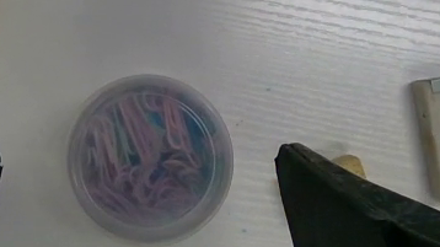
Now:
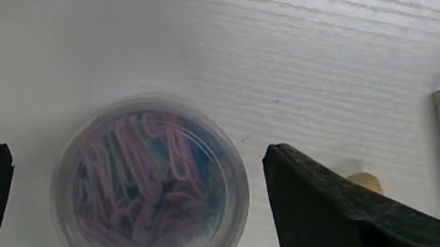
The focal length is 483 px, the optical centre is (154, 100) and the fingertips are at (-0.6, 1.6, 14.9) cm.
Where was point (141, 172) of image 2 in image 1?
[141, 142]
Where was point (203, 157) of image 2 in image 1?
[196, 131]
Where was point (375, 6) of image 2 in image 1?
[356, 5]
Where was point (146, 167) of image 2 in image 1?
[146, 138]
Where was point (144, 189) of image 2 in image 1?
[144, 157]
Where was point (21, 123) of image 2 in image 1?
[40, 104]
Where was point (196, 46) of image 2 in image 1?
[195, 40]
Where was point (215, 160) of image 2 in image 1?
[207, 133]
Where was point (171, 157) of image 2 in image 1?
[168, 130]
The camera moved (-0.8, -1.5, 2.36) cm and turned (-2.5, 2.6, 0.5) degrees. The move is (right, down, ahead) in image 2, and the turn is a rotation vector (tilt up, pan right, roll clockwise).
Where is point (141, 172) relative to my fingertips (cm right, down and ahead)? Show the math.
Same point in image 1: (141, 142)
Lens distortion: small
Corrected for the turn = (141, 142) rotated by (2.5, -2.6, -0.5) degrees = (119, 121)
Parallax in y = 121 − 172 = -51 px
Pixels from centre = 121 − 100 = 21 px
Depth = (focal length × move down − pixels from centre × move ahead) ÷ parallax = (483 × (-1.5) − 21 × 2.36) ÷ (-51) = (-724.5 − 49.56) ÷ (-51) = -774.06 ÷ (-51) = 15.2 cm
Right of the camera = (x − centre x) × depth ÷ focal length = (141 − 154) × 15.2 ÷ 483 = -0.4 cm
Down from the camera = (y − centre y) × depth ÷ focal length = (172 − 100) × 15.2 ÷ 483 = 2.3 cm
Offset = (right, down, depth) − fingertips = (-0.4, 2.3, 15.2) − (-0.6, 1.6, 14.9) = (0.2, 0.7, 0.3) cm
Is that point where the fingertips would close? yes
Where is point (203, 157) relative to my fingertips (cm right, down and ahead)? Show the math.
Same point in image 1: (196, 131)
Lens distortion: small
Corrected for the turn = (196, 131) rotated by (2.5, -2.6, -0.5) degrees = (174, 110)
Parallax in y = 110 − 157 = -47 px
Pixels from centre = 110 − 100 = 10 px
Depth = (focal length × move down − pixels from centre × move ahead) ÷ parallax = (483 × (-1.5) − 10 × 2.36) ÷ (-47) = (-724.5 − 23.6) ÷ (-47) = -748.1 ÷ (-47) = 15.9 cm
Right of the camera = (x − centre x) × depth ÷ focal length = (203 − 154) × 15.9 ÷ 483 = 1.6 cm
Down from the camera = (y − centre y) × depth ÷ focal length = (157 − 100) × 15.9 ÷ 483 = 1.9 cm
Offset = (right, down, depth) − fingertips = (1.6, 1.9, 15.9) − (-0.6, 1.6, 14.9) = (2.2, 0.3, 1.0) cm
Is that point where the fingertips would close? maybe
